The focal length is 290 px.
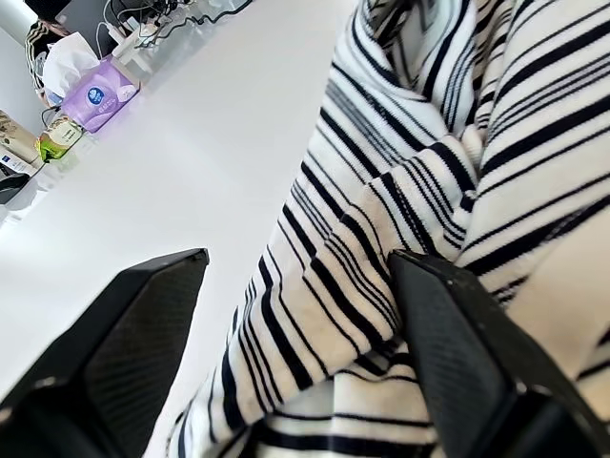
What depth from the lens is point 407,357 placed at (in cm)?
8.1

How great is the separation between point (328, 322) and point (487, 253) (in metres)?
0.051

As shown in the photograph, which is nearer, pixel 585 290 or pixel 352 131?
pixel 585 290

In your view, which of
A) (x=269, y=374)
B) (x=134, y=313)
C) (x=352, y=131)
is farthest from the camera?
(x=352, y=131)

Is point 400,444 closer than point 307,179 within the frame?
Yes

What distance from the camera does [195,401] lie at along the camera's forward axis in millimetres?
104

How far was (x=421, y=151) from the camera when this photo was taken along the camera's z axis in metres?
0.102

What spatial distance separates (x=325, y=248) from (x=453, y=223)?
4.1 centimetres

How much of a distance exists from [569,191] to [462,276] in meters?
0.038

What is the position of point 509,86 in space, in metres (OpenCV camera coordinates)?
(0.067, -0.052, 0.095)

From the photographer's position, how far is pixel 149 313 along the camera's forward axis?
6.7cm

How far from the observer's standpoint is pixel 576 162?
0.247ft

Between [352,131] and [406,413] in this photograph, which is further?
[352,131]

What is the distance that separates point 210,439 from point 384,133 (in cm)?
12.5

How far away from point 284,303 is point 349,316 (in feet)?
0.074

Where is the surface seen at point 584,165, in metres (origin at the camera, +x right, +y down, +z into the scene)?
(0.072, -0.020, 0.074)

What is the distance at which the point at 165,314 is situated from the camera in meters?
0.074

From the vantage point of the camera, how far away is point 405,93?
0.368ft

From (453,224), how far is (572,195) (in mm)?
29

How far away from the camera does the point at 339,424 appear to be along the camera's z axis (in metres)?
0.076

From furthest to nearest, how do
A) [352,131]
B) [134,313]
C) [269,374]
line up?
[352,131]
[269,374]
[134,313]

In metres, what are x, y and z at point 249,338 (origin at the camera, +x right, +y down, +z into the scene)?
(-0.019, 0.032, 0.097)

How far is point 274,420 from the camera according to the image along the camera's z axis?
84 mm
